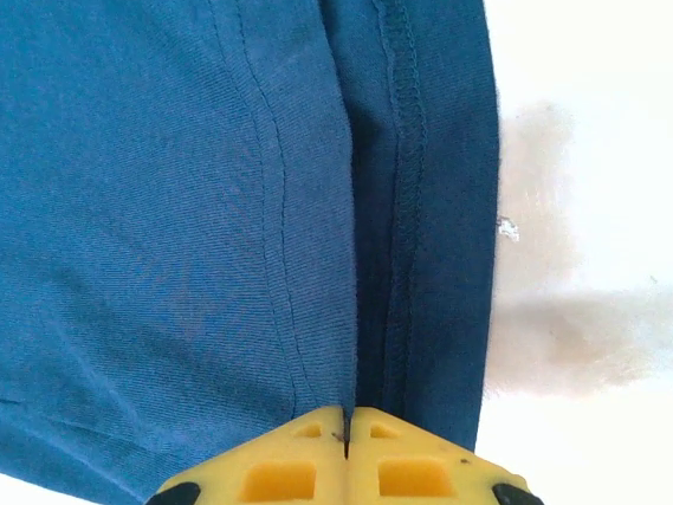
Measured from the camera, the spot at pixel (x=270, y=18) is 0.118 m away.
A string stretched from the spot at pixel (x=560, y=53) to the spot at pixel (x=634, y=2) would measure 0.017 m.
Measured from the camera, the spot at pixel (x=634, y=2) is 0.098 m away.
